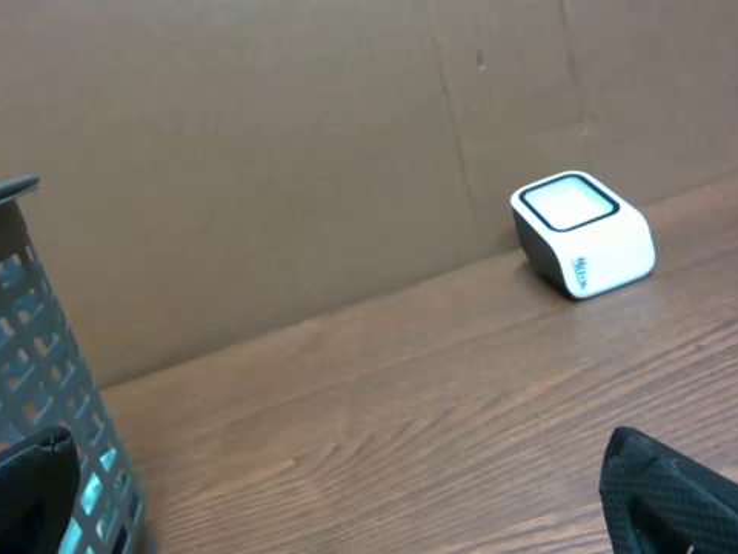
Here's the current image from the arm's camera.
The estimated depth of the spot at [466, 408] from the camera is 0.407 m.
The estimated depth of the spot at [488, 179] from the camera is 0.617 m.
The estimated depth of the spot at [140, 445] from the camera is 0.504 m.
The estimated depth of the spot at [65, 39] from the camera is 0.525 m.
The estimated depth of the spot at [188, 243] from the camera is 0.619 m.
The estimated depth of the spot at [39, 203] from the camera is 0.587 m.
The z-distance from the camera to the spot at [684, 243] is 0.527 m.
